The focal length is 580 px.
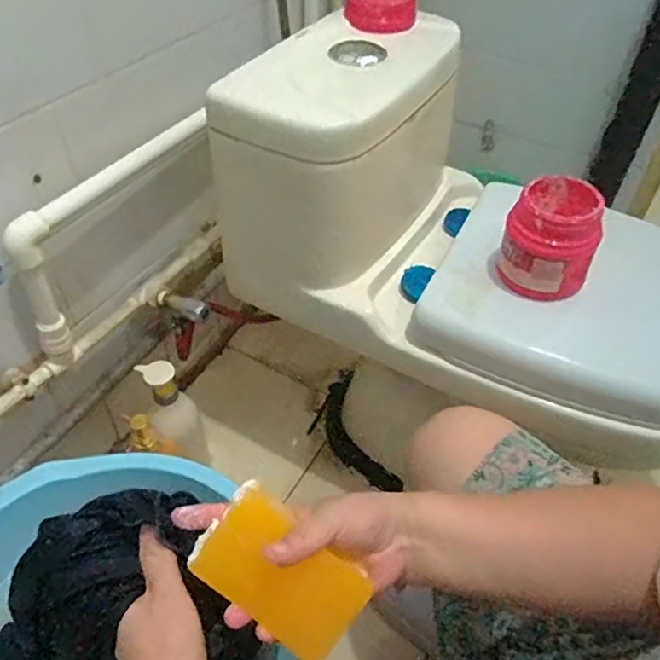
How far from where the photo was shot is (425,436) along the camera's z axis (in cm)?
56.1

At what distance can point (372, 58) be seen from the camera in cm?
67.1

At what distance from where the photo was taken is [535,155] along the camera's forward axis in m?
1.296

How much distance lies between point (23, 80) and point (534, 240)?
58.0 cm

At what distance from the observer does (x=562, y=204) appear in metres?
0.650

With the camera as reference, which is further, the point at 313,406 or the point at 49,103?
the point at 313,406

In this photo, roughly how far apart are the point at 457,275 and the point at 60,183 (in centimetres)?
49.7

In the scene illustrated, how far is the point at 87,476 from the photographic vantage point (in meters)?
0.585

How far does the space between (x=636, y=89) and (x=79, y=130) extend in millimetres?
1011

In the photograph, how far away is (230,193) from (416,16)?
34.9 cm

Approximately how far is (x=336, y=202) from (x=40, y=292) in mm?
372

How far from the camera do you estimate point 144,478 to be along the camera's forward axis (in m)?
0.605

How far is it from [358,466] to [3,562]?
0.605m

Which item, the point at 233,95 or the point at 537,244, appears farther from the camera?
the point at 233,95

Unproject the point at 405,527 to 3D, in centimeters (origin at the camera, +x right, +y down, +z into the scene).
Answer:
(5.2, 13.6, 39.7)

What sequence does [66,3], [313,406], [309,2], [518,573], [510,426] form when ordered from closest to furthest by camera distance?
[518,573] < [510,426] < [66,3] < [309,2] < [313,406]

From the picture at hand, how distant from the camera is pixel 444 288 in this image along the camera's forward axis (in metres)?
0.673

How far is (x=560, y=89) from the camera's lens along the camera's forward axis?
45.11 inches

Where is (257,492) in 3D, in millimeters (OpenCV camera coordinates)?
(-47, 105, 371)

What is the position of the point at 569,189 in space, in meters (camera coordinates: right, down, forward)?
(0.264, -0.155, 0.634)

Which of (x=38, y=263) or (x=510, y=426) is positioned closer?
(x=510, y=426)

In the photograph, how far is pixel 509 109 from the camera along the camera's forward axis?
4.008 ft

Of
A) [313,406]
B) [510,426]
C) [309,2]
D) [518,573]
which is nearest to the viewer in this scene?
[518,573]
